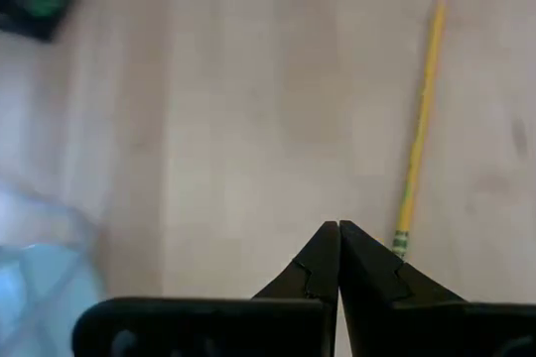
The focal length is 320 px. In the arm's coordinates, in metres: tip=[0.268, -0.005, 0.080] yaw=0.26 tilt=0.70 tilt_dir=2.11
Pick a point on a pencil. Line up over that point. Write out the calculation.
Pencil: at (419, 139)
Spot straight below the gripper: (359, 259)
Offset right in the picture ≈ 0.042 m
Offset up in the picture ≈ 0.074 m
Picture right, in the arm's axes = (cos(yaw), sin(yaw)) = (cos(0.26), sin(0.26)) = (0.966, 0.257)
Picture up, in the arm's axes = (-sin(yaw), cos(yaw)) = (-0.257, 0.966)
Move = offset right × picture right + offset up × picture up = 0.042 × (0.966, 0.257) + 0.074 × (-0.257, 0.966) = (0.022, 0.082) m
Target = tip + move = (0.268, -0.005) + (0.022, 0.082) = (0.290, 0.077) m
Distance to move = √(0.022² + 0.082²) = 0.085 m
Lined up before moving (within 0.02 m)? 0.085 ≥ 0.02, so no
